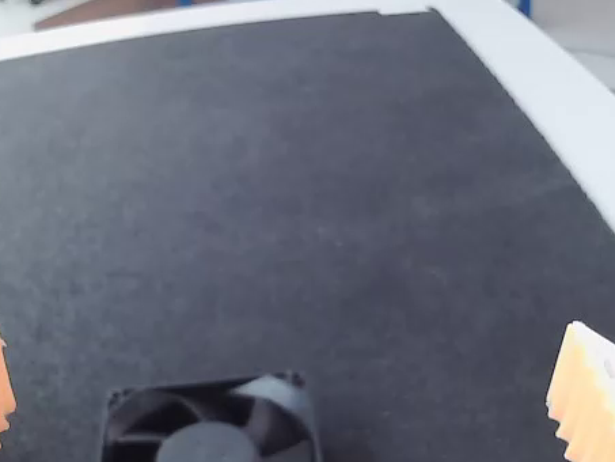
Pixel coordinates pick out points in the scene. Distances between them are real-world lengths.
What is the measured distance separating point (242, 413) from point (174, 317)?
0.388 ft

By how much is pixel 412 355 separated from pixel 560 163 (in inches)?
9.79

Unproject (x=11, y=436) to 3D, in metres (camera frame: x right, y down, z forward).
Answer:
(-0.151, 0.106, 0.346)

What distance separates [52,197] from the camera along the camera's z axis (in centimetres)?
56.5

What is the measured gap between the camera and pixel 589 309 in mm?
401

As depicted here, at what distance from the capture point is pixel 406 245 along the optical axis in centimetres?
47.3

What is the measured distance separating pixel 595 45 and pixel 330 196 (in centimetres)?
296.9

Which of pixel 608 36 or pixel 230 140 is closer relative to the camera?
pixel 230 140

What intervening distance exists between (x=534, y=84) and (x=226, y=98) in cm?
30.4

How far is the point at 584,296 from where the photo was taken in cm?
41.1

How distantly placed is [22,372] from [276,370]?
5.68 inches

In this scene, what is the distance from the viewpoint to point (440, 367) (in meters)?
0.373

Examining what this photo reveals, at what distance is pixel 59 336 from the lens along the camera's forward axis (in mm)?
417

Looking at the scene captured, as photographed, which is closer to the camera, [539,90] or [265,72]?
[539,90]

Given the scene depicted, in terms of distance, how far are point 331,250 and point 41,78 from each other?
530mm

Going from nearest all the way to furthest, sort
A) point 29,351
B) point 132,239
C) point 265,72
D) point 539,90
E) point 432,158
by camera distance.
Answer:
point 29,351, point 132,239, point 432,158, point 539,90, point 265,72

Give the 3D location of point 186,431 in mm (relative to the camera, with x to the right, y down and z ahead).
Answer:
(-51, 85, 305)

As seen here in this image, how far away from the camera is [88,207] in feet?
1.796

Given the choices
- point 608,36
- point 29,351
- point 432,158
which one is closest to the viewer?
point 29,351

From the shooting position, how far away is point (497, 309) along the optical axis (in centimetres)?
41.0

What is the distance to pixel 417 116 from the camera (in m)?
0.642

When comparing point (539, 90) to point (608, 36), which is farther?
point (608, 36)

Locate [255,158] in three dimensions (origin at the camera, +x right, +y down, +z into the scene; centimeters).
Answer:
(-4.1, -5.8, 59.2)
